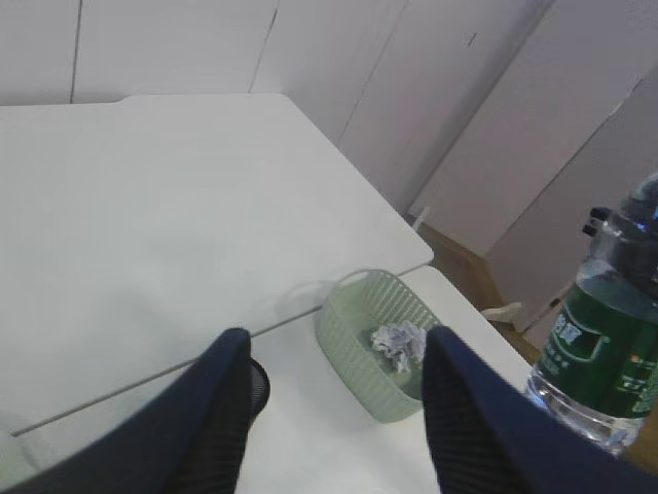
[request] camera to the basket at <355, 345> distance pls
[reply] Estimated at 68.4 centimeters.
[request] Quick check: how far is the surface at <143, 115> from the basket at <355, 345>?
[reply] That's roughly 64.6 centimeters.
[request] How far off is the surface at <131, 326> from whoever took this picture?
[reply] Approximately 66.8 centimeters.
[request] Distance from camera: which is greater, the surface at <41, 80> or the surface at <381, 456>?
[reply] The surface at <41, 80> sits farther back.
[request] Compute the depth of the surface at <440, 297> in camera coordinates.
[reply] 96.3 centimeters from the camera.
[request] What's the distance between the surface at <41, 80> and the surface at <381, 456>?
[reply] It comes to 84.2 centimeters.
